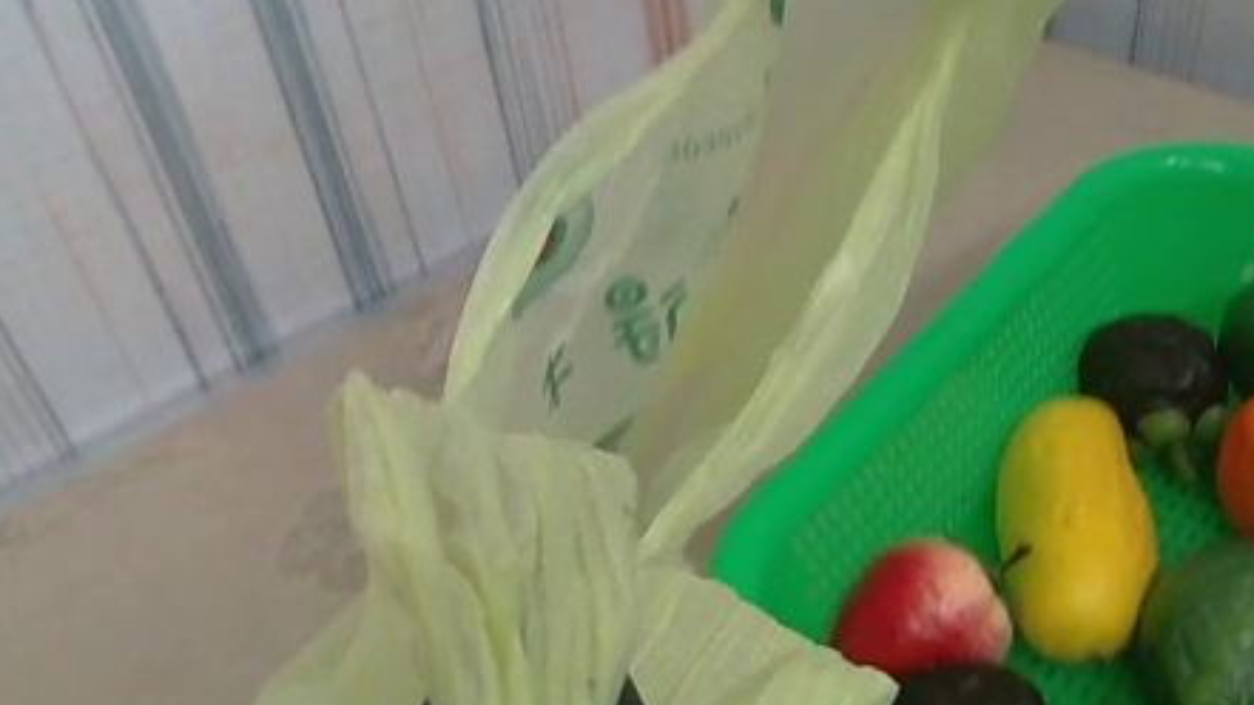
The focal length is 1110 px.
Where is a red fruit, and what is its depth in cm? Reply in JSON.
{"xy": [925, 606], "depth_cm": 39.5}
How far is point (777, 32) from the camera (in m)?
0.26
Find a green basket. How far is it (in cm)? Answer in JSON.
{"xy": [1164, 228], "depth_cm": 52.7}
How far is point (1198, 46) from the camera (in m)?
0.79
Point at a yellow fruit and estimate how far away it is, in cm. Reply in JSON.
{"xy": [1076, 521], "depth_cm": 41.4}
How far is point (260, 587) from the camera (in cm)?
53.8
